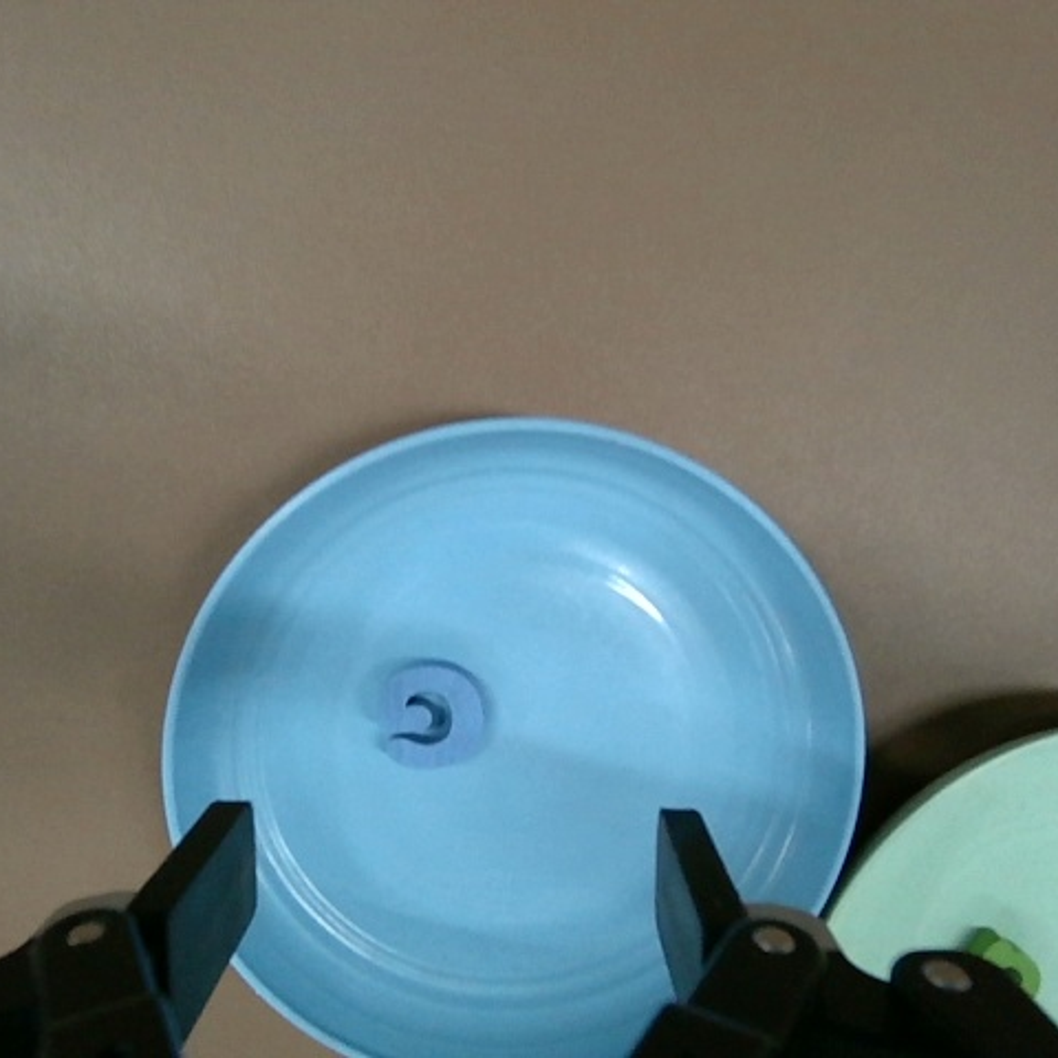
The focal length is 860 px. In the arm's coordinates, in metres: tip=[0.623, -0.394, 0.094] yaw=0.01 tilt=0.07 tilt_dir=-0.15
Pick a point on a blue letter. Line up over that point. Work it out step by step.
Blue letter: at (435, 713)
Spot straight below the gripper: (453, 723)
Error right in the image ~ -0.005 m
Error up in the image ~ 0.002 m
Image right, in the arm's axes = (cos(yaw), sin(yaw)) = (cos(0.01), sin(0.01)) = (1.000, 0.010)
Image up, in the arm's axes = (-sin(yaw), cos(yaw)) = (-0.010, 1.000)
Move = error right * image right + error up * image up = -0.005 * (1.000, 0.010) + 0.002 * (-0.010, 1.000) = (-0.005, 0.002) m
Target = tip + move = (0.623, -0.394) + (-0.005, 0.002) = (0.618, -0.392) m
Distance to move = sqrt((-0.005)**2 + 0.002**2) = 0.005 m
Lined up to begin with (within 0.02 m)? 0.005 < 0.02, so yes
